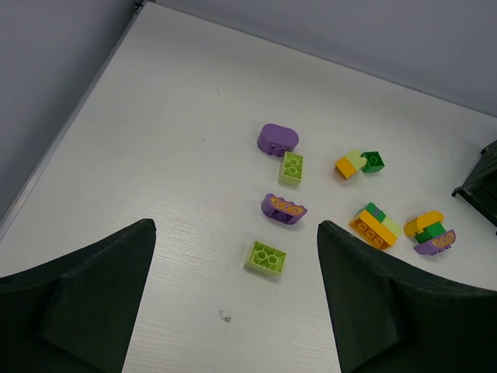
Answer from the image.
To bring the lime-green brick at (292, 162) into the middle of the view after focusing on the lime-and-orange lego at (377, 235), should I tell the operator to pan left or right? Left.
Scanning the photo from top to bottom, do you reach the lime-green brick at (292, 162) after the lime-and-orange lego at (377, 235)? No.
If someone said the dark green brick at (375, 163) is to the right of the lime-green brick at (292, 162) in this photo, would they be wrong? No.
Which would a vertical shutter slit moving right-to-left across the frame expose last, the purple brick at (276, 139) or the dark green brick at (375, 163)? The purple brick.
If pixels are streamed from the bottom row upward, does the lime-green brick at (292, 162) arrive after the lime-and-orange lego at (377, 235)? Yes.
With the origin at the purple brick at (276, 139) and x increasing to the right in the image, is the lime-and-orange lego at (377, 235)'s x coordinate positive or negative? Positive.
